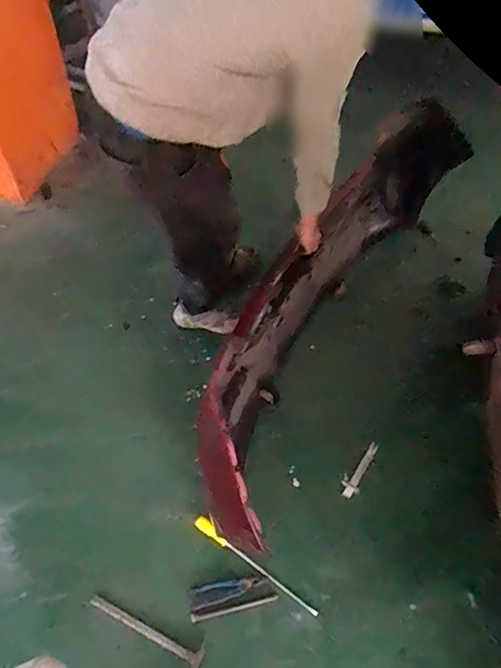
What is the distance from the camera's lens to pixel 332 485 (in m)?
1.46

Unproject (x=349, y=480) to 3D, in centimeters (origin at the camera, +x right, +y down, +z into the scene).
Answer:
(30.1, 44.6, 145.4)

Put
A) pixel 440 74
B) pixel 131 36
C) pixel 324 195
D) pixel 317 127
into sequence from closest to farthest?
pixel 131 36 → pixel 317 127 → pixel 324 195 → pixel 440 74

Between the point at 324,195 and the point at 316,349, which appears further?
the point at 316,349

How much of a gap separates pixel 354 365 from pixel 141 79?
39.49 inches

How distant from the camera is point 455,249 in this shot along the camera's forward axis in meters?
2.07

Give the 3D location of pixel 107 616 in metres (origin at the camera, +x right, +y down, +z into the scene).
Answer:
(-0.358, 0.705, 1.192)

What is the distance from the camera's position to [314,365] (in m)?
1.62

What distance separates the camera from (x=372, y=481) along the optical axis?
143.9 centimetres

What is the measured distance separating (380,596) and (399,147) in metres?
1.53

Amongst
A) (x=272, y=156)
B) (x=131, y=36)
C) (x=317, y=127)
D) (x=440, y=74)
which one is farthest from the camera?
(x=272, y=156)

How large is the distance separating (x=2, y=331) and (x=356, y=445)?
1413 mm

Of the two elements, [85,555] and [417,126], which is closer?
[85,555]

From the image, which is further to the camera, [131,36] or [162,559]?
[162,559]

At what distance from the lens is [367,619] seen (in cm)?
124.1

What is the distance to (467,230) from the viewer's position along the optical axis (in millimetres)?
2047

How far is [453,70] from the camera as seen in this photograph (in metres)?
1.66

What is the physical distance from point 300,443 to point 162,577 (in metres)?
0.55

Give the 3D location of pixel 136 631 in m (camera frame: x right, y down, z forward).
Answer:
(-0.281, 0.737, 1.180)

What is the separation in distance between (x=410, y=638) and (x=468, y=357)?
775 millimetres

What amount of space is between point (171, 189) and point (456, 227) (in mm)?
1388

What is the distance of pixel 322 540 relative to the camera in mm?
1394

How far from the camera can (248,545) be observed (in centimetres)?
128.2
